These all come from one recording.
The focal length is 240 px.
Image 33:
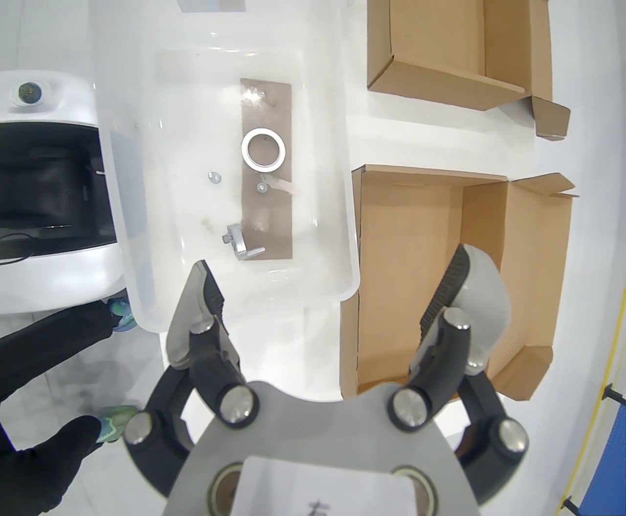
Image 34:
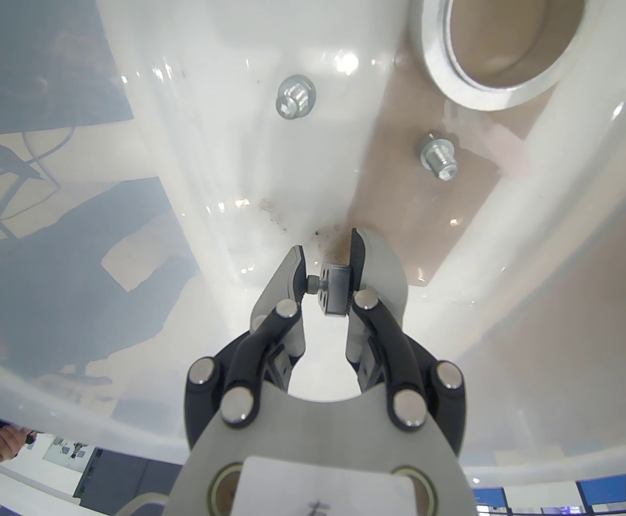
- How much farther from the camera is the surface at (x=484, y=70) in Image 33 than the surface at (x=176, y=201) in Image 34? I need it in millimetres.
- 234 mm
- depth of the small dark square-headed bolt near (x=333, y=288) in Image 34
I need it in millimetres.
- 113 mm
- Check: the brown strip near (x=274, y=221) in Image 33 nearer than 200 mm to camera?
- no
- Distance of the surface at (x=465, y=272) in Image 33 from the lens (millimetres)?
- 88 mm
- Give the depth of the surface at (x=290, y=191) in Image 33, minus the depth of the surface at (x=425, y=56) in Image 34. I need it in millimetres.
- 234 mm
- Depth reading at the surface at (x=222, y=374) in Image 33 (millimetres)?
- 69 mm
